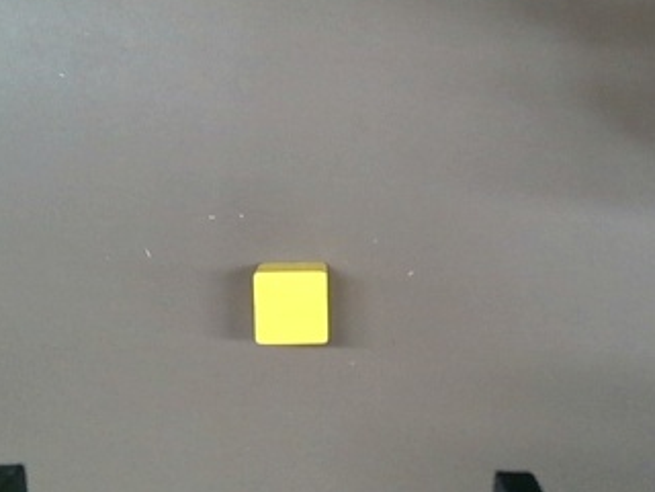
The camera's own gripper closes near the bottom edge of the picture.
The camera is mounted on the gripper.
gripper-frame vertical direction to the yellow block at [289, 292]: Down.
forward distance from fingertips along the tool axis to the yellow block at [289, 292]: 37.2 centimetres.
